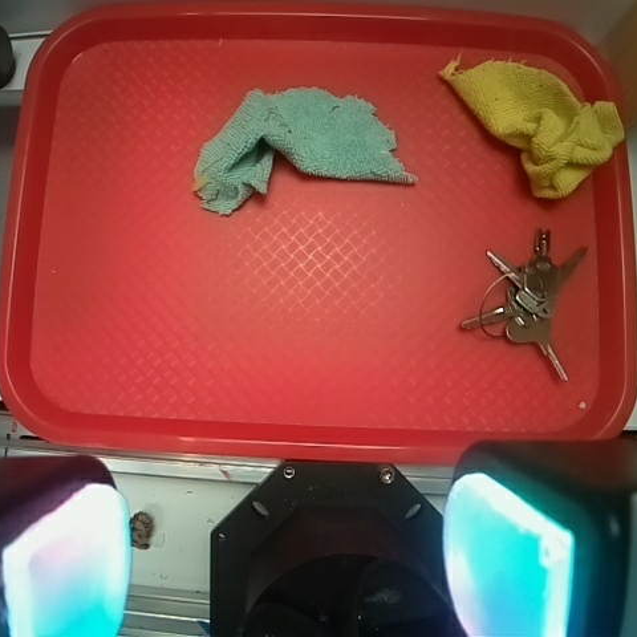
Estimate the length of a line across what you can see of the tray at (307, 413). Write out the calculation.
Real span ≈ 41.6 cm
Opposite edges: (8, 219), (632, 243)
Span in pixels = √((632 − 8)² + (243 − 219)²) = 624 px
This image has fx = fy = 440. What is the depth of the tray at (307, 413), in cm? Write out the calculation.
Depth = focal length × real span ÷ span in pixels = 440 × 41.6 ÷ 624 = 29.3 cm
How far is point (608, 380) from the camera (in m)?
0.273
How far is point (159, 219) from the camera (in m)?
0.297
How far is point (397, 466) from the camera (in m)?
0.266
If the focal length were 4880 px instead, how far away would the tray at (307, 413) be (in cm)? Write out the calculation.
Depth = focal length × real span ÷ span in pixels = 4880 × 41.6 ÷ 624 = 325.3 cm
